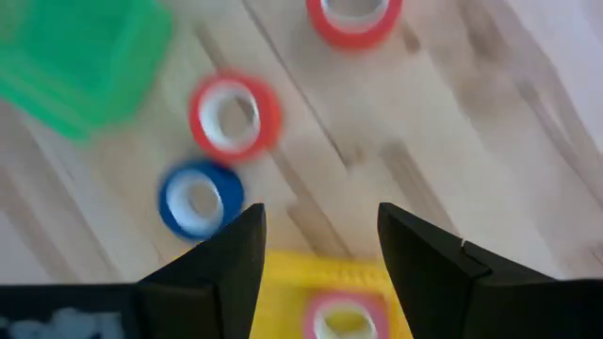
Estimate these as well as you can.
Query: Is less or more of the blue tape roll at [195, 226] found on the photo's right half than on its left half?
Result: less
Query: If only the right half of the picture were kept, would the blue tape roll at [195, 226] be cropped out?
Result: yes
